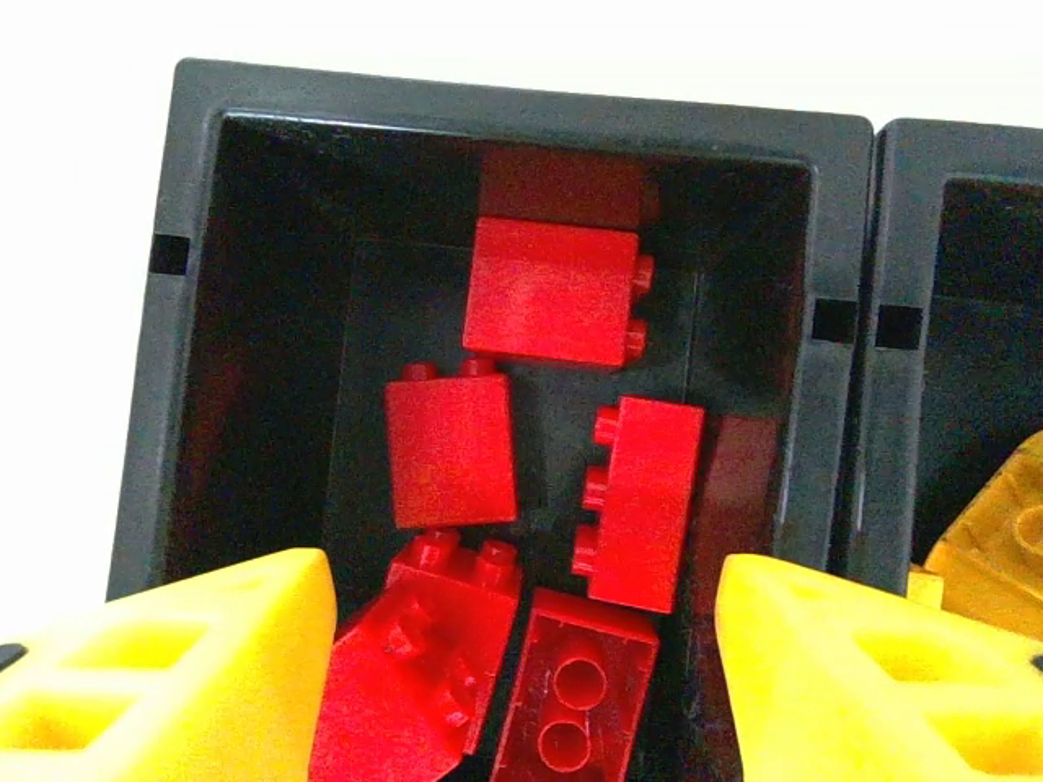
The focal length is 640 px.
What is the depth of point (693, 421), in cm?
14.8
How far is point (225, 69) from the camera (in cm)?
10.9
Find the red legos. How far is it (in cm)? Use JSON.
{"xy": [554, 294], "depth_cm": 15.0}
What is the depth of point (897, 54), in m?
0.18
